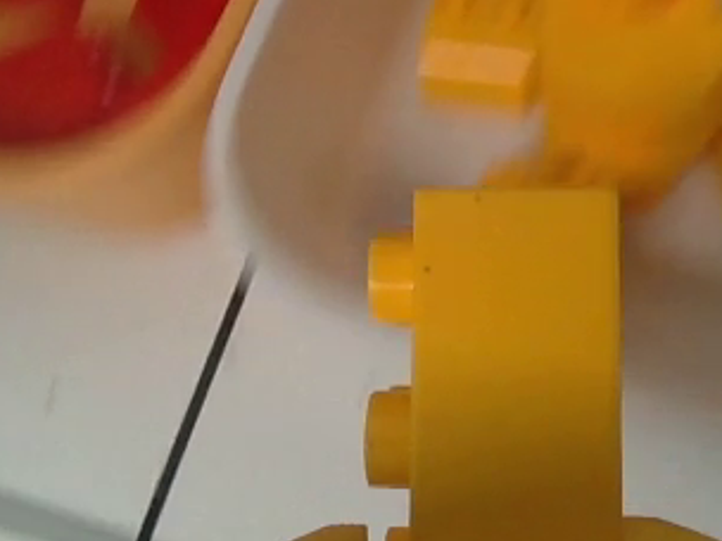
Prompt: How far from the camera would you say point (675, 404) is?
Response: The distance between the lens and point (675, 404) is 16.3 centimeters.

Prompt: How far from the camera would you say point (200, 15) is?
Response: The distance between the lens and point (200, 15) is 26.6 centimeters.

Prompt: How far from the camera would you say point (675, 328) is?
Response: The distance between the lens and point (675, 328) is 23.0 centimeters.

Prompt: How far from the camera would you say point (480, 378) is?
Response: The distance between the lens and point (480, 378) is 8.6 centimeters.

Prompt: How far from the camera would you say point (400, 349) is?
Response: The distance between the lens and point (400, 349) is 24.8 centimeters.

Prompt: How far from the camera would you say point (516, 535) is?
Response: The distance between the lens and point (516, 535) is 8.3 centimeters.

